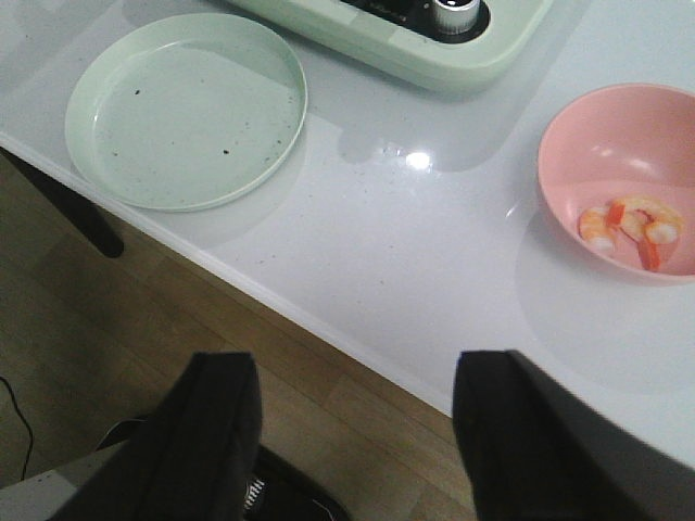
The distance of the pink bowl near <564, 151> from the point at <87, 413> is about 1.100 metres.
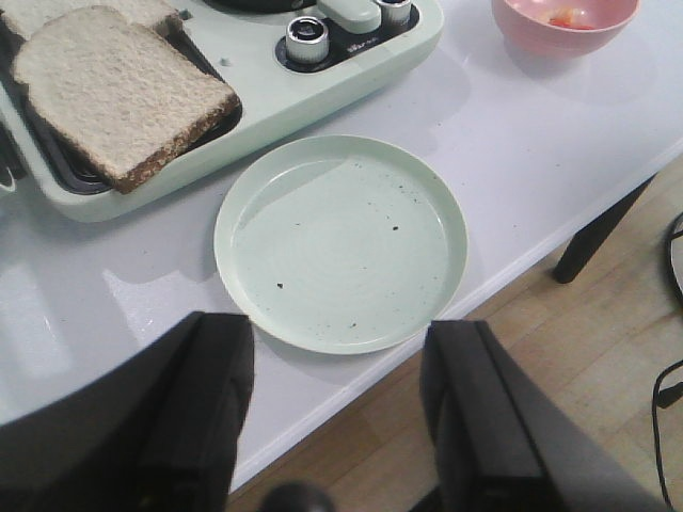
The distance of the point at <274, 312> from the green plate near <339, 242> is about 0.073 metres.
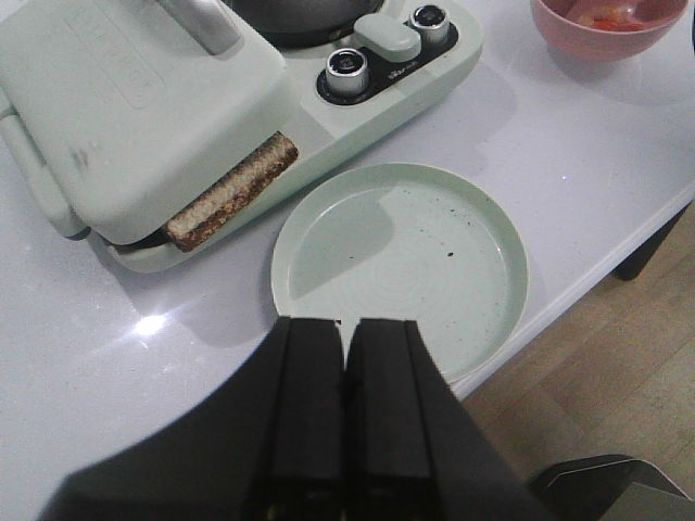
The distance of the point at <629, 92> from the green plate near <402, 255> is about 0.266 metres.
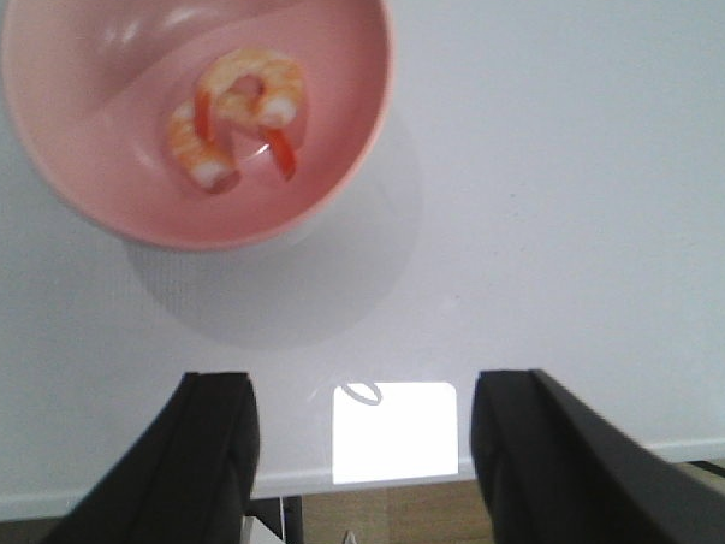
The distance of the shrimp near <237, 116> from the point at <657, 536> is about 0.228 metres.
